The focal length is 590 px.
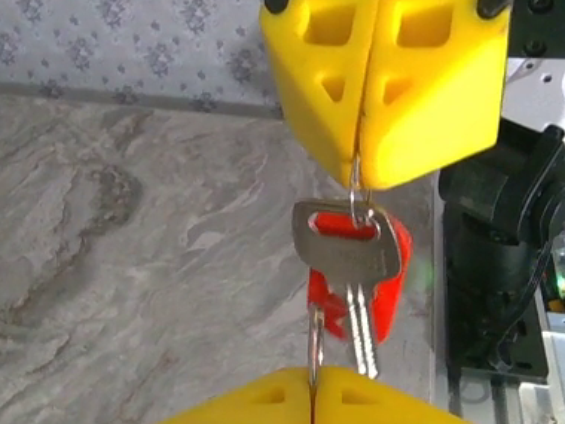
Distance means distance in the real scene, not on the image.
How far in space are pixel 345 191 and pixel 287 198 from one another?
0.196 ft

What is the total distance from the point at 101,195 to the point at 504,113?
393mm

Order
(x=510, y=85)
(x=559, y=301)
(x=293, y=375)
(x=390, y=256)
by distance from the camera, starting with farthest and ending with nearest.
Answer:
(x=559, y=301) > (x=510, y=85) > (x=390, y=256) > (x=293, y=375)

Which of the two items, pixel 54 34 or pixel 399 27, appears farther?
pixel 54 34

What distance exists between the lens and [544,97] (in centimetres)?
38.0

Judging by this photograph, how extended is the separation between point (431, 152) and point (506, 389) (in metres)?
0.347

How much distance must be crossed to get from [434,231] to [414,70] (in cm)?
45.1

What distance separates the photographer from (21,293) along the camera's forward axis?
485 mm

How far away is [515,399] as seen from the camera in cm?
40.1

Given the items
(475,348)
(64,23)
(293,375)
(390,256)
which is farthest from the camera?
(64,23)

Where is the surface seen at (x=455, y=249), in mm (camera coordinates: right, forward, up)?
(138, 461, -29)

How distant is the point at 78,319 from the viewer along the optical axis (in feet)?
1.522

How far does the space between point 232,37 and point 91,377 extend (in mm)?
479

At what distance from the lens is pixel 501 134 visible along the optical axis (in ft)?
1.278

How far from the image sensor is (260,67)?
76.6 cm

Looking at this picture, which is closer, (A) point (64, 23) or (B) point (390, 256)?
(B) point (390, 256)

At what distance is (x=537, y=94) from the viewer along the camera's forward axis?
38.3 cm

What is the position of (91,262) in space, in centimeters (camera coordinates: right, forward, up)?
(-16.5, 51.4, -4.3)

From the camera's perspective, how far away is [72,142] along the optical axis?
26.67 inches

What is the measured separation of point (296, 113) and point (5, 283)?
44.9 cm

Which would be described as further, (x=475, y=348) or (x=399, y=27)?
(x=475, y=348)

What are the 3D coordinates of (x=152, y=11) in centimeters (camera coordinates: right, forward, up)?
(-16.8, 74.9, 26.1)

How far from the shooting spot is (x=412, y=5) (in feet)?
0.364
